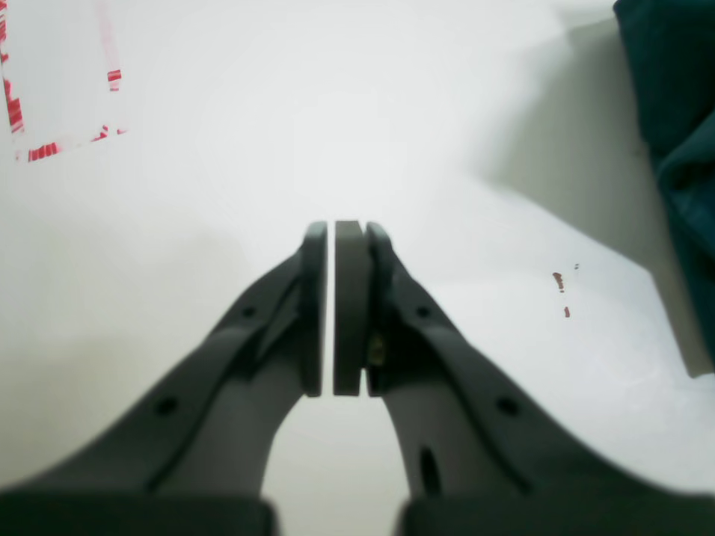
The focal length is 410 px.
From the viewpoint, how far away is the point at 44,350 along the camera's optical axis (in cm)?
25.1

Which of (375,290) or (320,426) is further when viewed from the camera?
(320,426)

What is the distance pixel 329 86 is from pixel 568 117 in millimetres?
133

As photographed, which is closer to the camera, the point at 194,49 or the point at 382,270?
the point at 382,270

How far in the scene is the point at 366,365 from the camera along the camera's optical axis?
10.0 centimetres

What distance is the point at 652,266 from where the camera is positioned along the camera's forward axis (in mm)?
207

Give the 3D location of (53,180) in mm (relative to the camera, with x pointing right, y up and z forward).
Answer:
(-203, 58, 262)

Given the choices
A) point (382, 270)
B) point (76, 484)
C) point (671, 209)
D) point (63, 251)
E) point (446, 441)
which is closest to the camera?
point (76, 484)

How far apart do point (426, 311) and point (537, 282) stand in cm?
14.9

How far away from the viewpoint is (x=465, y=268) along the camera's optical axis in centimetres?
21.9

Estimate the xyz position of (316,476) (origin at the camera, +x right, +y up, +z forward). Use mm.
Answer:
(-22, -111, 215)

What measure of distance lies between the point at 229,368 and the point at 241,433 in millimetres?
13

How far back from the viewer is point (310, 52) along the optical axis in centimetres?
24.5

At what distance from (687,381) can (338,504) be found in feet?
0.604

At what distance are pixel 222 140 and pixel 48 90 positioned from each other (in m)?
0.140

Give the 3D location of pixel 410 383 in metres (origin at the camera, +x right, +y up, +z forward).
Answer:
(0.011, -0.024, 0.085)

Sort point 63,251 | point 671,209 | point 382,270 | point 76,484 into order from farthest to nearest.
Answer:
point 63,251
point 671,209
point 382,270
point 76,484

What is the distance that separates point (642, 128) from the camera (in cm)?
20.5

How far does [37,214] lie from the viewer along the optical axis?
0.261 m

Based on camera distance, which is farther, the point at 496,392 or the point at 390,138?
the point at 390,138

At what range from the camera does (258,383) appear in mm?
78

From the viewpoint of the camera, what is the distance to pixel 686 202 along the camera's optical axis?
185mm

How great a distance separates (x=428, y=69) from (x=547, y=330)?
0.157 meters
